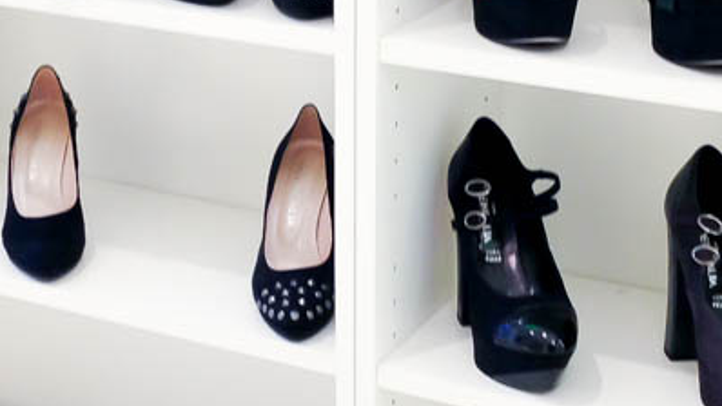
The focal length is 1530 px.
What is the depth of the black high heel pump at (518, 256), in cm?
154.1
